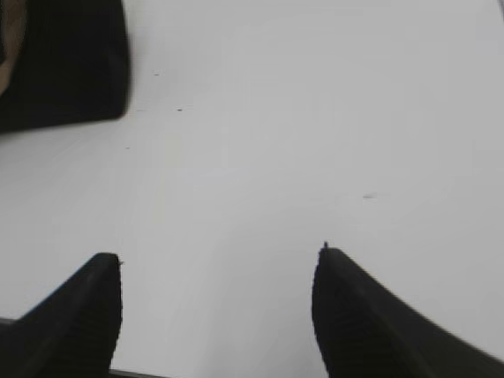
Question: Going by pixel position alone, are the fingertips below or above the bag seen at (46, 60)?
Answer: The fingertips appear below the bag seen at (46, 60) in the photo.

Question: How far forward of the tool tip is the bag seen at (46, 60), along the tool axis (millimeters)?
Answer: Close to 336 millimeters.

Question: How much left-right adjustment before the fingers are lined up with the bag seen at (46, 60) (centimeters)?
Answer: Probably 15.8 centimeters left.

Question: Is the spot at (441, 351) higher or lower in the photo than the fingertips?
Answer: In the photo, the spot at (441, 351) appears lower than the fingertips.

